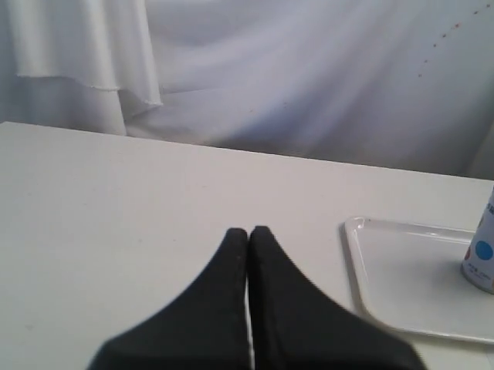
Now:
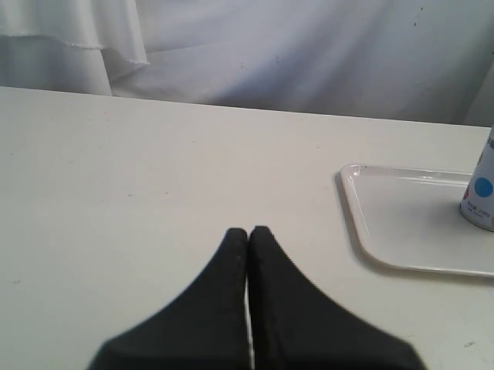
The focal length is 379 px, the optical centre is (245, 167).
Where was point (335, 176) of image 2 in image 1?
[339, 228]
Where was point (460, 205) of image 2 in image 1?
[462, 266]
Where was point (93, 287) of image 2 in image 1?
[97, 340]
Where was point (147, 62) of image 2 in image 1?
[161, 103]
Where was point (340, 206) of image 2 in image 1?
[342, 261]
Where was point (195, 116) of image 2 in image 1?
[204, 160]
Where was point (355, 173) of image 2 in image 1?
[359, 226]
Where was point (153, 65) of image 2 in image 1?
[166, 106]
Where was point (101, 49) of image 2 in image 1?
[117, 91]
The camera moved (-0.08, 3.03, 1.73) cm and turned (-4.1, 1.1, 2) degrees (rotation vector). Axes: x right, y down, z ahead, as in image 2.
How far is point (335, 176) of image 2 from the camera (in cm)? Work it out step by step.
Same point in image 1: (339, 228)
Lens distortion: small
With the camera's turn undone = (339, 228) rotated by (4.1, -1.1, -2) degrees = (332, 197)
Parallax in y = 197 − 176 = 21 px
Pixels from centre = 197 − 167 = 30 px
Depth = (focal length × move down − pixels from centre × move ahead) ÷ parallax = (379 × 3.03 − 30 × 1.73) ÷ 21 = (1148.37 − 51.9) ÷ 21 = 1096.47 ÷ 21 = 52.2 cm
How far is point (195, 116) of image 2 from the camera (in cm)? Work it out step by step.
Same point in image 1: (204, 160)
Lens distortion: small
With the camera's turn undone = (204, 160) rotated by (4.1, -1.1, -2) degrees = (196, 134)
Parallax in y = 134 − 116 = 18 px
Pixels from centre = 134 − 167 = -33 px
Depth = (focal length × move down − pixels from centre × move ahead) ÷ parallax = (379 × 3.03 − (-33) × 1.73) ÷ 18 = (1148.37 − (-57.09)) ÷ 18 = 1205.46 ÷ 18 = 67.0 cm
